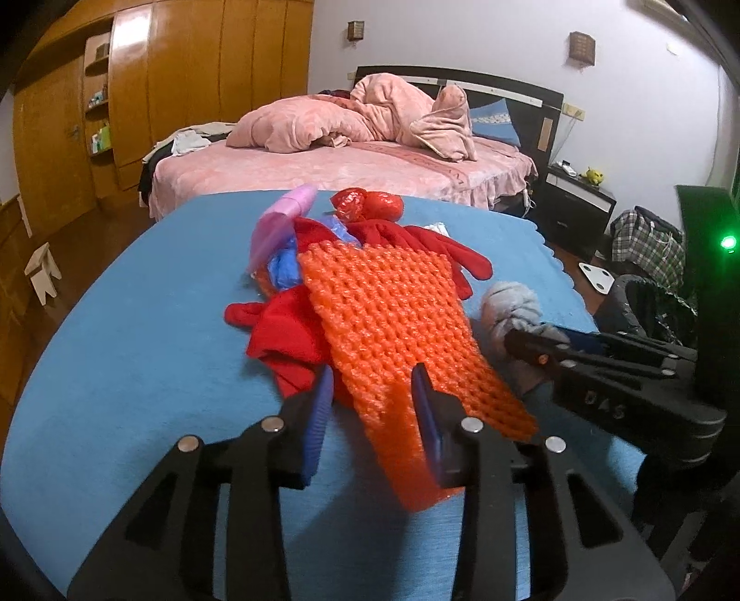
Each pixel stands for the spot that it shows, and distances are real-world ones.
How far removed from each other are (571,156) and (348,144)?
1.619 meters

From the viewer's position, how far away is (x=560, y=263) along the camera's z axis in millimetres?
330

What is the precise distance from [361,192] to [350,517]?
0.310 metres

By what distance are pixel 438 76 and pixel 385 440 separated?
8.422ft

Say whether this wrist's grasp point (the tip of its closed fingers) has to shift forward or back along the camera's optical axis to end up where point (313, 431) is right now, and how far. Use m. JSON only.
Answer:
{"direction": "back", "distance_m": 0.051}

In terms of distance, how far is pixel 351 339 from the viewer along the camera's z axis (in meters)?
0.131

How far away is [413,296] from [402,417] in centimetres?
6.4

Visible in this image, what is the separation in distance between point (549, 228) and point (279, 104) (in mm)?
1653

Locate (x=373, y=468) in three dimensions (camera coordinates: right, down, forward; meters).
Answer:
(0.001, 0.084, 0.129)

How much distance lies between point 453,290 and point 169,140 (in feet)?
5.431

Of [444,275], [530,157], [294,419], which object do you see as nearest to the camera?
[294,419]

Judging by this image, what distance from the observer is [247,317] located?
18.8 cm

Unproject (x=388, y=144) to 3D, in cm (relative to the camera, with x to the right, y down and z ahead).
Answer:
(6.7, -64.7, 102.7)

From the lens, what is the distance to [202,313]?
0.202m

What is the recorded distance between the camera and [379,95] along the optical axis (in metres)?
1.023

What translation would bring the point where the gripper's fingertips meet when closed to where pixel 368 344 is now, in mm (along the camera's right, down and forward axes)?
(-1, -16, 2)

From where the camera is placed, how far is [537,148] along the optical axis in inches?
60.66

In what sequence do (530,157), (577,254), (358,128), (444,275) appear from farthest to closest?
1. (530,157)
2. (577,254)
3. (358,128)
4. (444,275)

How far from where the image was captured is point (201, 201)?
0.389m

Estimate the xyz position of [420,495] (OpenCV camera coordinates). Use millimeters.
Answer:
(20, 81, 100)

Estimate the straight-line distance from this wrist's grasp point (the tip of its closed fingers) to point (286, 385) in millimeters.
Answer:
52

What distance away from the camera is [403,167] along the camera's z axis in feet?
2.567

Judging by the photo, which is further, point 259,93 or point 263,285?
point 259,93

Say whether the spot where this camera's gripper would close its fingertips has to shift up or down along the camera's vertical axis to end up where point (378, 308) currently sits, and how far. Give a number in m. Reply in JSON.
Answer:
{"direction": "up", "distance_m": 0.033}

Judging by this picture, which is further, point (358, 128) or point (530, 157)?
point (530, 157)

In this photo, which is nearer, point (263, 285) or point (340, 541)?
point (340, 541)

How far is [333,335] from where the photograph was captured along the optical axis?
0.131 metres
